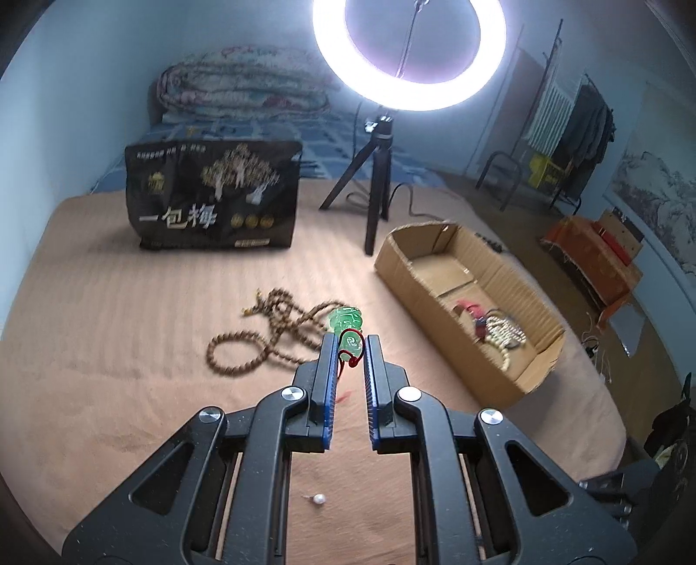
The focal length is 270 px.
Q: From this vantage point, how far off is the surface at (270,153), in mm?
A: 285 millimeters, roughly.
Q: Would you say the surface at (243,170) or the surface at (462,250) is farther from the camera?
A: The surface at (462,250), by depth.
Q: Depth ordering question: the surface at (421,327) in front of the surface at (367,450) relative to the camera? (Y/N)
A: N
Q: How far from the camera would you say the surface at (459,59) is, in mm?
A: The depth is 251 millimeters.
